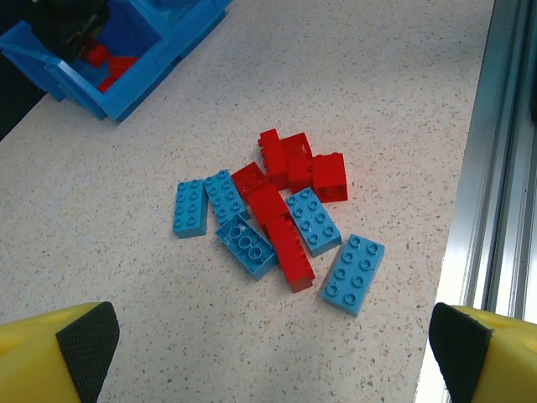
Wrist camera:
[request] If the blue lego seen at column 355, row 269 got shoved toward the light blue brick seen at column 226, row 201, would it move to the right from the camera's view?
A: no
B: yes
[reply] A
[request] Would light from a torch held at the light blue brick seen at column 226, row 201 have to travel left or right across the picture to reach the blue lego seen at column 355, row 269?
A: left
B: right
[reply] B
